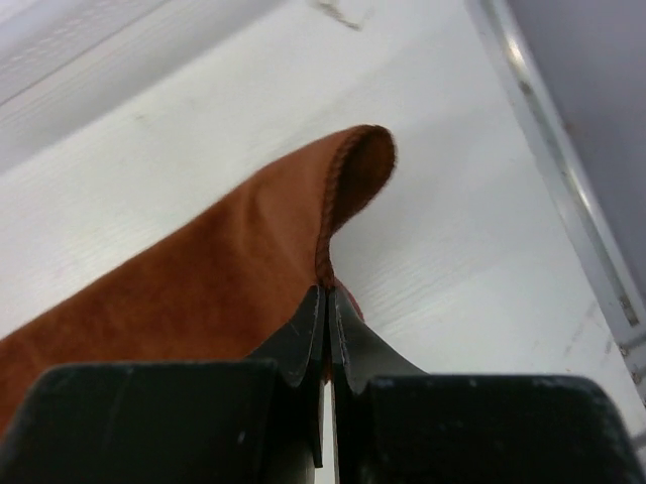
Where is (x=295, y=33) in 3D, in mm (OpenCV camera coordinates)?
(-28, -164, 302)

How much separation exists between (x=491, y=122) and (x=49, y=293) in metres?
0.381

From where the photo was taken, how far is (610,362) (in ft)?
1.110

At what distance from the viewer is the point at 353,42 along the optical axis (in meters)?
0.304

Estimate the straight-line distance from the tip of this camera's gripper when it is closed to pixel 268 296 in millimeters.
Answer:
169

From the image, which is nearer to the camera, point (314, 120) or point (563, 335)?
point (314, 120)

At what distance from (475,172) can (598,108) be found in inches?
4.41

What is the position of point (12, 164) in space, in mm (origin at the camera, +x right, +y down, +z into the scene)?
(-250, -66, 308)

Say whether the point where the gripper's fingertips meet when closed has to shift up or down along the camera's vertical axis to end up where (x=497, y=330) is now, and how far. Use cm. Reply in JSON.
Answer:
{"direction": "down", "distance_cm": 5.1}

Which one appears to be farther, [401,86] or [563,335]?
[563,335]

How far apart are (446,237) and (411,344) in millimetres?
94

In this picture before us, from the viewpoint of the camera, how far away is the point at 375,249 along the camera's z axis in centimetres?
32.2

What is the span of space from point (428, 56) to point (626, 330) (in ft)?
0.949

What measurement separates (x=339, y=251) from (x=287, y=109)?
0.119 m

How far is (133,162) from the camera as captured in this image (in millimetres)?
310

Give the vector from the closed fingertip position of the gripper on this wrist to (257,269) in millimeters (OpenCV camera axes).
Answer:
(-55, -1, 159)

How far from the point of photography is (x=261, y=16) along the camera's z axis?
29.9 cm

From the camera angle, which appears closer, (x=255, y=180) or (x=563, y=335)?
(x=255, y=180)

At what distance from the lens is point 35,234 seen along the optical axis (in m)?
0.315

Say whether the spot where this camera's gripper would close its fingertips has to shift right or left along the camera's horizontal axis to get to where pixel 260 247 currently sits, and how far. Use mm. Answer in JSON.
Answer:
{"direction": "left", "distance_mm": 51}

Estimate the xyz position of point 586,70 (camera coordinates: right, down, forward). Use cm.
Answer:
(20.2, -14.1, 30.9)

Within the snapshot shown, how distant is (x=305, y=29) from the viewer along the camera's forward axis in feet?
0.990

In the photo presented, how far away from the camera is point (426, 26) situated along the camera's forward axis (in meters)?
0.303

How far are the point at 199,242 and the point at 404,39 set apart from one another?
0.224 meters

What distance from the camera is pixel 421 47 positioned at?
1.001 ft
